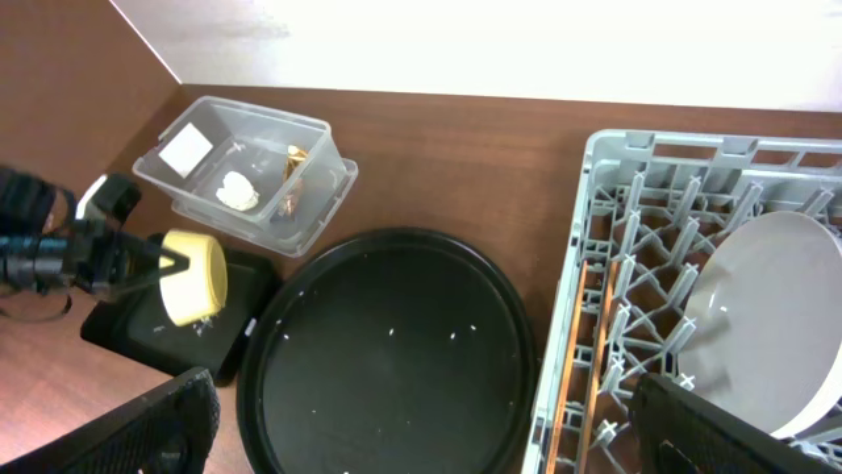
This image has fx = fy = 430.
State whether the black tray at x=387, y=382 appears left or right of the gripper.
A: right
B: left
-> B: left
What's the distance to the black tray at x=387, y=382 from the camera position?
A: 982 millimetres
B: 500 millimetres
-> B: 500 millimetres
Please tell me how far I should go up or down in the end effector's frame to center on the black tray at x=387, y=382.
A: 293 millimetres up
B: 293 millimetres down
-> B: 293 millimetres down
